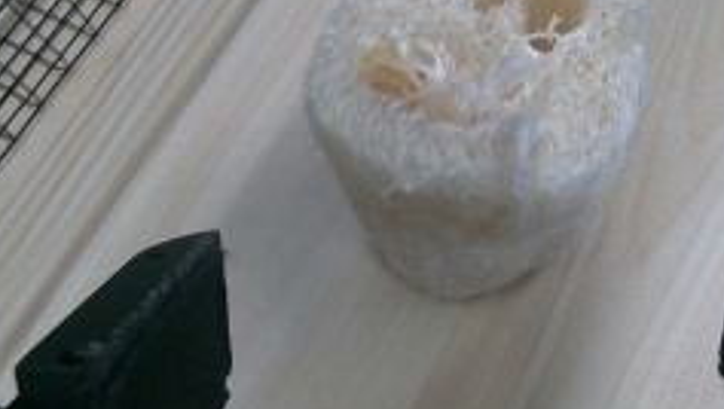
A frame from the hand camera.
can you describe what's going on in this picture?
a pale, fibrous loofah with holes in its top sits on a light wooden surface. a dark gripper finger pokes in at the lower left, and there's some black wire mesh in the top left corner.
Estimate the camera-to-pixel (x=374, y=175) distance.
4.3 inches
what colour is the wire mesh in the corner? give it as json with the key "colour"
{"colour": "black"}
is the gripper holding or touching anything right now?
no, nothing
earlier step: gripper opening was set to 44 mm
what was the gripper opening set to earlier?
it was set to 44 mm.
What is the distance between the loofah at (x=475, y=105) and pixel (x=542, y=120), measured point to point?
0.5 inches
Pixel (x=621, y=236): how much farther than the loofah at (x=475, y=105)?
2.8 inches
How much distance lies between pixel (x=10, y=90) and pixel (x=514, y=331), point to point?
6.6 inches
